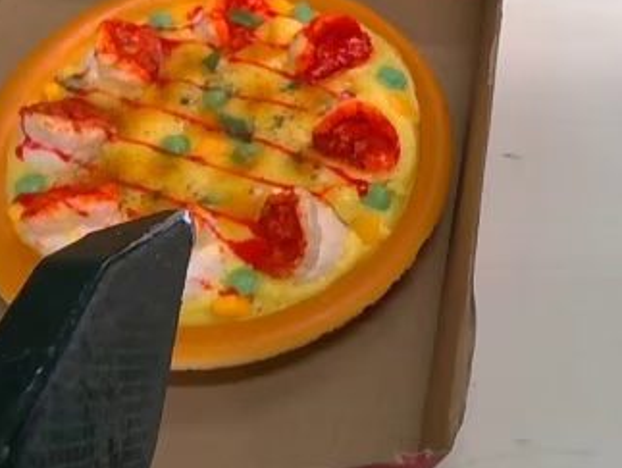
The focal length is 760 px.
**Question:** What's the camera depth reading for the spot at x=220, y=8?
(a) 0.436 meters
(b) 0.683 meters
(c) 0.278 meters
**Answer:** (c)

**Question:** Tell me the distance between the spot at x=220, y=8 and the pizza near x=208, y=153.
(a) 0.064 meters
(b) 0.124 meters
**Answer:** (a)

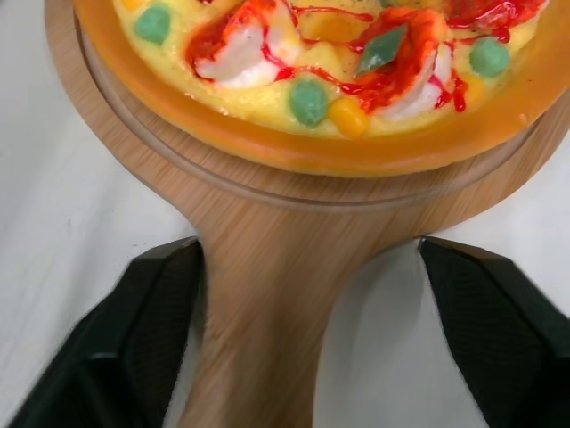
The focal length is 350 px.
**Question:** What's the camera depth reading for the peel near x=276, y=215?
(a) 0.096 meters
(b) 0.136 meters
**Answer:** (a)

**Question:** Tell me the distance between the spot at x=246, y=308 and the peel near x=276, y=215.
(a) 0.052 meters
(b) 0.037 meters
(c) 0.073 meters
(d) 0.026 meters
**Answer:** (d)

